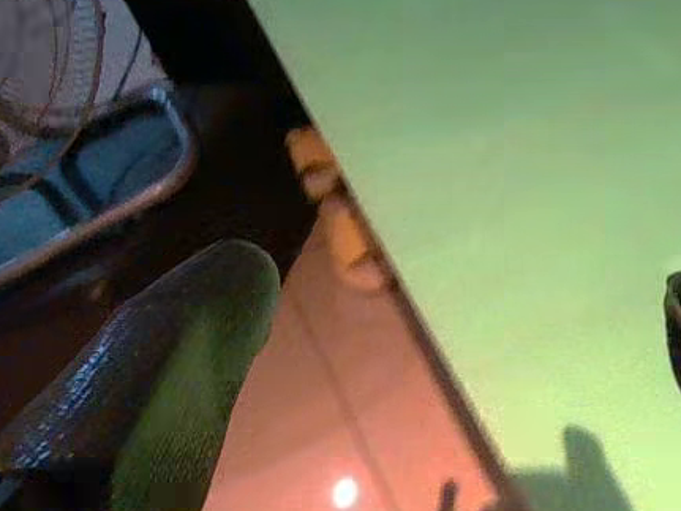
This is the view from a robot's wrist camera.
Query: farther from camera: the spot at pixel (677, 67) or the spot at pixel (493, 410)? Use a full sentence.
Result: Between the spot at pixel (677, 67) and the spot at pixel (493, 410), the one lying at greater depth is the spot at pixel (677, 67).
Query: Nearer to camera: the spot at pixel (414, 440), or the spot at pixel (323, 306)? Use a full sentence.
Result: Of the spot at pixel (414, 440) and the spot at pixel (323, 306), nearest the camera position is the spot at pixel (414, 440).
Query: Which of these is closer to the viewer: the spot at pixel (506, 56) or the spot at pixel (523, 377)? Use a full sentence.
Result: Of the spot at pixel (523, 377) and the spot at pixel (506, 56), the one nearer the lens is the spot at pixel (523, 377).
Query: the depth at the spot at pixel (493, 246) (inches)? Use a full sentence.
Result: The spot at pixel (493, 246) appears at a camera distance of 12.8 inches.
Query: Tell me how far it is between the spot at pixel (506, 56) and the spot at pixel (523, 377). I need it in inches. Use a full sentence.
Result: Measured in 3D, the distance from the spot at pixel (506, 56) to the spot at pixel (523, 377) is 9.0 inches.
